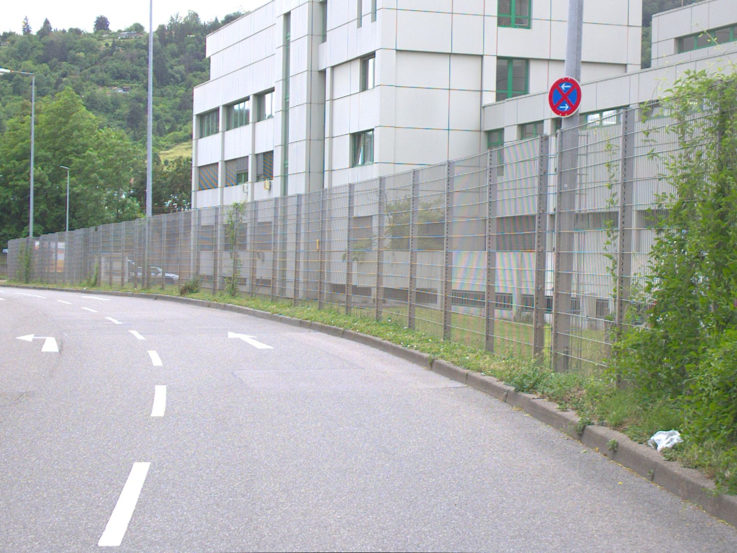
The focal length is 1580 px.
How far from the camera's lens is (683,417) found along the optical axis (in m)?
11.1

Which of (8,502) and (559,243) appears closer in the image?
(8,502)

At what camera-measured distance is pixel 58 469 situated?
10.9 metres

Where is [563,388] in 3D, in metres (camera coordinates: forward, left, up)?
(14.19, -1.75, -1.00)

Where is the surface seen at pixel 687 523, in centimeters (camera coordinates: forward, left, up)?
(899, -181, -139)

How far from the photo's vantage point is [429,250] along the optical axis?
78.4ft

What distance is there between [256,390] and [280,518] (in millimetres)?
8180

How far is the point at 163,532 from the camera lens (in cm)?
848

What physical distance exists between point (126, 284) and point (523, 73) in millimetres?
24093

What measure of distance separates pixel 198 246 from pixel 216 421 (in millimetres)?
34570

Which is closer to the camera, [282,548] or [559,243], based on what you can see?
[282,548]

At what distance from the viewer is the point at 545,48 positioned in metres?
74.3

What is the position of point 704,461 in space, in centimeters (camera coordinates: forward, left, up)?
(949, -201, -110)

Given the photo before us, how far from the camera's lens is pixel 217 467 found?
36.6 feet

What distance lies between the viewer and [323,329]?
1151 inches

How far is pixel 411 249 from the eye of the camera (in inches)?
990

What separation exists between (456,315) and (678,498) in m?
11.8

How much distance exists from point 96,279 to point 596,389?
54.4 meters

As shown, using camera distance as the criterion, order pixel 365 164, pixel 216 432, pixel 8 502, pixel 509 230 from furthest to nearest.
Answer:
pixel 365 164 → pixel 509 230 → pixel 216 432 → pixel 8 502

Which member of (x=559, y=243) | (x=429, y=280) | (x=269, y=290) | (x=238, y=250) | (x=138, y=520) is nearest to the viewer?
(x=138, y=520)

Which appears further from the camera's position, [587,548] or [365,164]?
[365,164]

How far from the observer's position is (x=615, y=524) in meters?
8.91

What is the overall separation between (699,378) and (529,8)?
65812 mm
